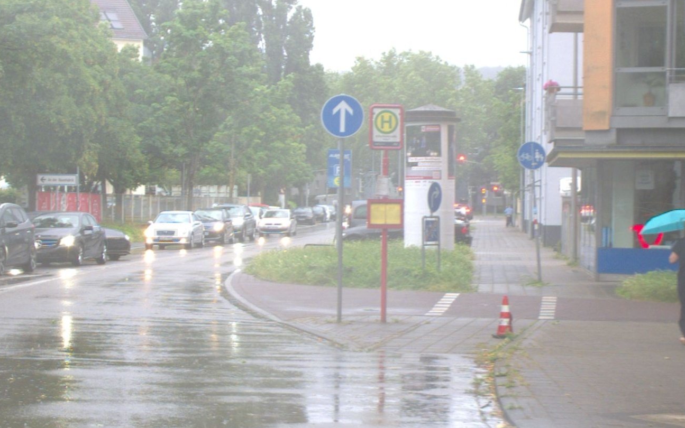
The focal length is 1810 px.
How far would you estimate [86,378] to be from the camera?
2579 inches

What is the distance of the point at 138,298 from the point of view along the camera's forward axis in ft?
81.9

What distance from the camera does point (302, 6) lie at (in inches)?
979

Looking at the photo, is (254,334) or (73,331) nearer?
(254,334)

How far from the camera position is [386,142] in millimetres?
25478

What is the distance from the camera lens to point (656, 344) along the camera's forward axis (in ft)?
72.2

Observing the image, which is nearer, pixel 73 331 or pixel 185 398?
pixel 185 398

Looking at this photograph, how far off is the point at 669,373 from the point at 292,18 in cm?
899

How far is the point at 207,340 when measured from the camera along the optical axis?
25000 mm

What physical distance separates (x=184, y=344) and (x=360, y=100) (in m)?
4.12

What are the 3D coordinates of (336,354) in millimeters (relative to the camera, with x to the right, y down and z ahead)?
(-86, 1925, 24925)

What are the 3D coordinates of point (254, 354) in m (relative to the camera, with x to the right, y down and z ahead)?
(-1.22, 1.93, 24.94)

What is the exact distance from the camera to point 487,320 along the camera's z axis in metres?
26.5

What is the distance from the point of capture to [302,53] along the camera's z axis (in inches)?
984

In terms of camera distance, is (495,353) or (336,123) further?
(336,123)

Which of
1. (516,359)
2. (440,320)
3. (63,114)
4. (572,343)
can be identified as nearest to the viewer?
(516,359)

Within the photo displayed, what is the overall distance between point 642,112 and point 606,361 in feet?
61.1

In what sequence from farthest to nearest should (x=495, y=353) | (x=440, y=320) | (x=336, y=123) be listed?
(x=440, y=320)
(x=336, y=123)
(x=495, y=353)

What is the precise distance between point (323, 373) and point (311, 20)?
4.82 metres

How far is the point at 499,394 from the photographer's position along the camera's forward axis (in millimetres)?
15811

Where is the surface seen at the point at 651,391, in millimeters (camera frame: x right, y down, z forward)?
(2726, 1553, 16029)

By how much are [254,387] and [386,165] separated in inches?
140

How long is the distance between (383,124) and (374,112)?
0.75 feet
